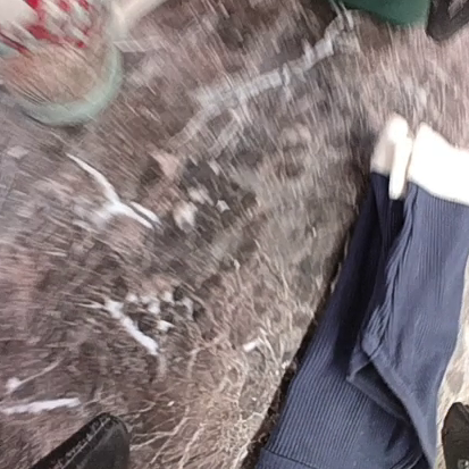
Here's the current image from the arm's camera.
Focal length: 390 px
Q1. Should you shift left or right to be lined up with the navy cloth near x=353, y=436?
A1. right

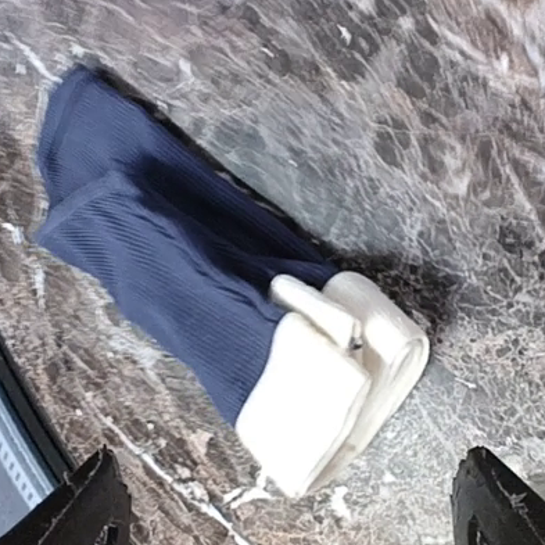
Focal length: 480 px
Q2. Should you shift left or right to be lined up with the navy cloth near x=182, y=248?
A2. left

